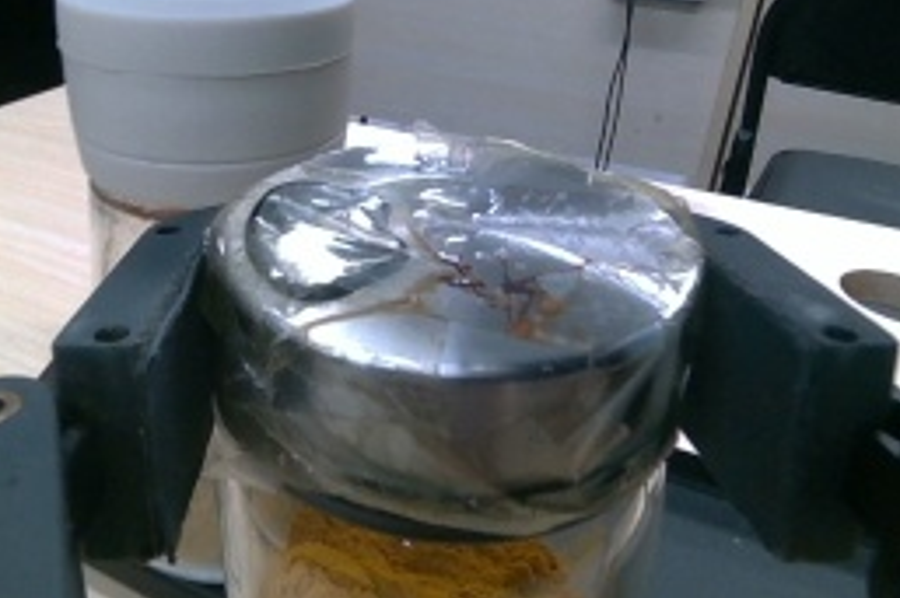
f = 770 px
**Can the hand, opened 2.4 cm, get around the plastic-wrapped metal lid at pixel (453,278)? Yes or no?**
No

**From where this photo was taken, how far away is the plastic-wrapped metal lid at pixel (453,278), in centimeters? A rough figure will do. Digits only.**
8

